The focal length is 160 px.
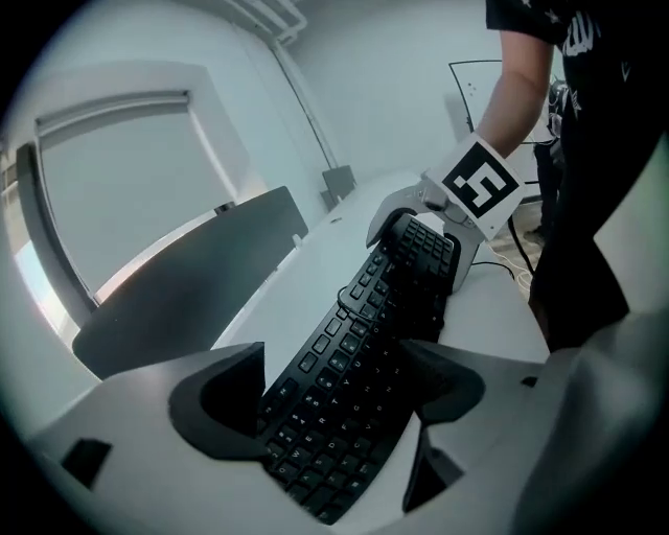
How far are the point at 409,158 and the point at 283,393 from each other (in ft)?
6.729

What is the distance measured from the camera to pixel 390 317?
0.550ft

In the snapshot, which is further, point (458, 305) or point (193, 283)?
point (193, 283)

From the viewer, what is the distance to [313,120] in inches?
45.54

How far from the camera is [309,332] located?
258 mm

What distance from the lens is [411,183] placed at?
845 millimetres

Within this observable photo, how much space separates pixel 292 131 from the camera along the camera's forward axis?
0.870 metres

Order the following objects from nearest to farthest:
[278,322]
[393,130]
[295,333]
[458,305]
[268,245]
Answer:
[458,305] < [295,333] < [278,322] < [268,245] < [393,130]

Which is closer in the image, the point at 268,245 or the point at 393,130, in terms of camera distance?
the point at 268,245

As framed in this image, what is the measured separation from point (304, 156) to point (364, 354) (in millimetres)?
1235

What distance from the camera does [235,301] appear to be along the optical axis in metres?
0.370

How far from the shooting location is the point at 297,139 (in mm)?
920

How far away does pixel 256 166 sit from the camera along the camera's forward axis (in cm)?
56.5

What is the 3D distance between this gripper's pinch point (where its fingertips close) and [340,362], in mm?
45

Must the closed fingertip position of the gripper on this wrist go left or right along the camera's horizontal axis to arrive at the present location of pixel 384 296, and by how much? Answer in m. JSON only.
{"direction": "right", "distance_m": 0.051}

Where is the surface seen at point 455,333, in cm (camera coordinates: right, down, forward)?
(15.1, 8.3, 16.0)

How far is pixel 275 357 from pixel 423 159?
208.8cm

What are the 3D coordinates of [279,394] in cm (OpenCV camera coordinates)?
(-4.8, 11.3, 11.3)

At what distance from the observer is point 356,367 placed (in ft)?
0.443

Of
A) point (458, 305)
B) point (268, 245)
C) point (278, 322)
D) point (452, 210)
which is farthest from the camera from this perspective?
point (268, 245)

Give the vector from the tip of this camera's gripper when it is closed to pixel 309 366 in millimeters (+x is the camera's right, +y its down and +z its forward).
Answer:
(-31, 41, 24)

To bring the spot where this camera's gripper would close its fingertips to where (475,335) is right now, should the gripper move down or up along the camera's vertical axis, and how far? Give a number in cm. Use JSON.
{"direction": "down", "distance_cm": 3.0}

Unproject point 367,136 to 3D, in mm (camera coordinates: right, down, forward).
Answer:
(357, -1396, 1379)

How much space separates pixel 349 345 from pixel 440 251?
21.6 cm

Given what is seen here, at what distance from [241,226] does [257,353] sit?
0.438 m

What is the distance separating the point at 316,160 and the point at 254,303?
1.224 meters

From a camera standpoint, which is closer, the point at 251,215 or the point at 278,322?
the point at 278,322
